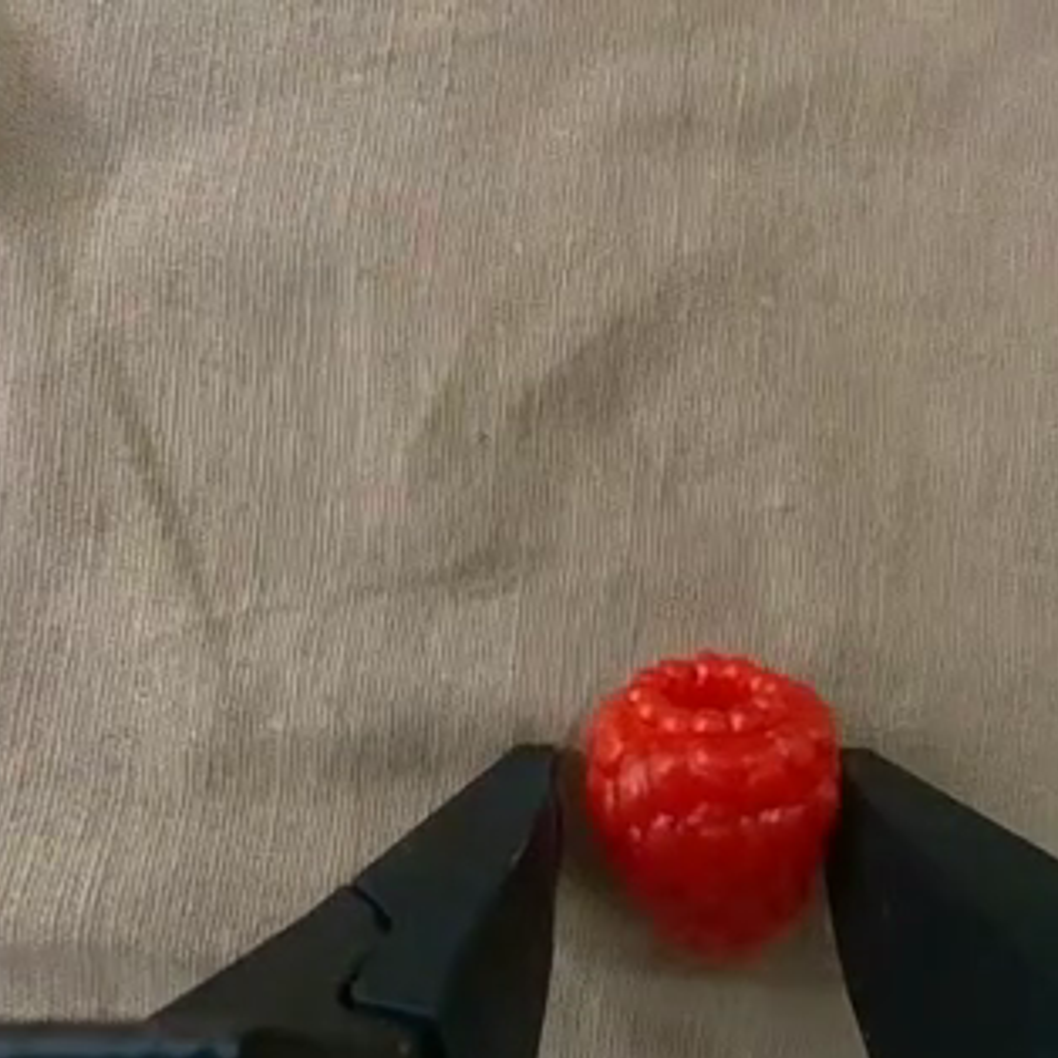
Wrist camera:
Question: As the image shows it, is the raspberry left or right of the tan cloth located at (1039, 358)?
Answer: Left.

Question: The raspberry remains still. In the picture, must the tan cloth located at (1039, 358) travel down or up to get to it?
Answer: Down.

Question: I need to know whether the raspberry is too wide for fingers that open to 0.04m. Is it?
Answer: No.

